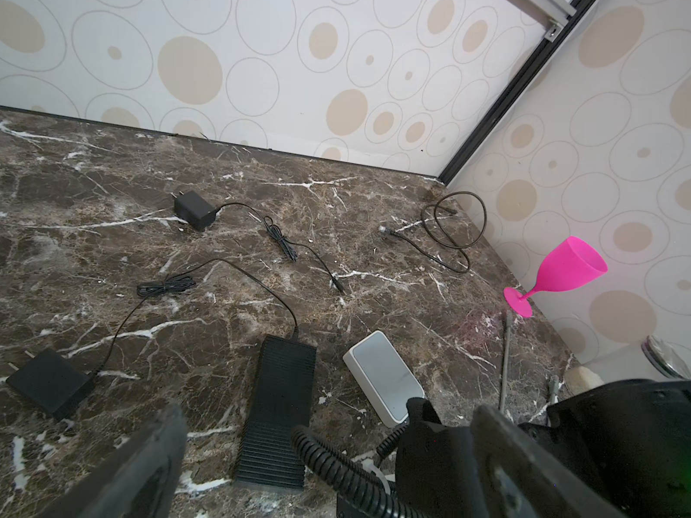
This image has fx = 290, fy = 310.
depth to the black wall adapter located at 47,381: 10.0 inches
